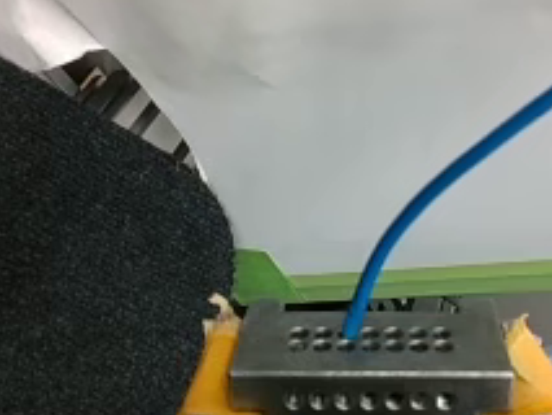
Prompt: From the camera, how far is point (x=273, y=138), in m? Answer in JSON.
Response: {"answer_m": 0.384}

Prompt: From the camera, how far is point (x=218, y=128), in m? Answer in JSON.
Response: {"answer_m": 0.402}

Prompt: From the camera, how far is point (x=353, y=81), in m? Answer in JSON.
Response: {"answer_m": 0.327}

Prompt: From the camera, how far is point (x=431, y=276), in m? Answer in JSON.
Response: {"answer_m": 0.407}

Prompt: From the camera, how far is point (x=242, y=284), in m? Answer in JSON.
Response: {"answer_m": 0.483}

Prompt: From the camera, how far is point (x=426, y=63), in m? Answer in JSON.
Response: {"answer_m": 0.299}

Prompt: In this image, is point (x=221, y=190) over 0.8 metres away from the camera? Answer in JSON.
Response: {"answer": false}

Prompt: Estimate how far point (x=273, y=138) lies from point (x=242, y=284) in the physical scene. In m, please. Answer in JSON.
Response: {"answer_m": 0.129}

